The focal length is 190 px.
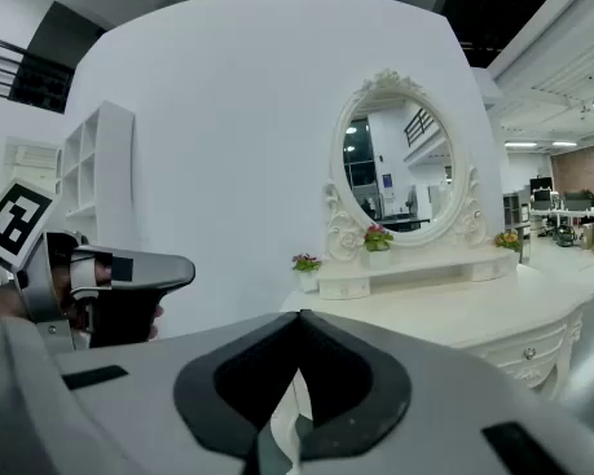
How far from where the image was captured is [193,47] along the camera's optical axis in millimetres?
762

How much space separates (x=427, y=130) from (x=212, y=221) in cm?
102.1

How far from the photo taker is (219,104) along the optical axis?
77.5 centimetres

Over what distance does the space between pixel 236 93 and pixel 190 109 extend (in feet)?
0.911

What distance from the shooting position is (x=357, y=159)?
69.6 cm

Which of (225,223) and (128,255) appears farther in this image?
(225,223)

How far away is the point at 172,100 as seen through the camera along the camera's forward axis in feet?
2.740

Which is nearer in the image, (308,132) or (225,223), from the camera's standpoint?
(308,132)

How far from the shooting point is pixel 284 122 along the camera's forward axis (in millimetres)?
725

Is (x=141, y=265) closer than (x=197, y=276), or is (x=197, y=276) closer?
(x=141, y=265)

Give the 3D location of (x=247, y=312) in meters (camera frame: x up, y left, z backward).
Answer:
(-0.352, 0.227, -0.884)

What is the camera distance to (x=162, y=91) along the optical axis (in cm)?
84.6

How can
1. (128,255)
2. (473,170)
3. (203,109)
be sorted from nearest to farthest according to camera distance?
(128,255), (473,170), (203,109)

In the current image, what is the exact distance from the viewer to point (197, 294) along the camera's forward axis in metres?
0.941

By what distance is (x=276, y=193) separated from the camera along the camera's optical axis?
0.778m

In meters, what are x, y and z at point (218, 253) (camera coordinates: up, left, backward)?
(-0.076, 0.365, -0.877)

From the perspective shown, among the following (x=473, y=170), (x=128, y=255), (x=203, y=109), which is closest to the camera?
(x=128, y=255)

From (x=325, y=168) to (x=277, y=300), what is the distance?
589 mm

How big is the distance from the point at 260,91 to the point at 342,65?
0.379 meters

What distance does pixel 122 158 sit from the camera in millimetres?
916

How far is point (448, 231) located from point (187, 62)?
5.174ft

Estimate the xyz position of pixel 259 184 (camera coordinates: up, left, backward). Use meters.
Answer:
(0.220, 0.158, -0.788)

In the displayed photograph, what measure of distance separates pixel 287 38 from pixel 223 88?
1.330ft
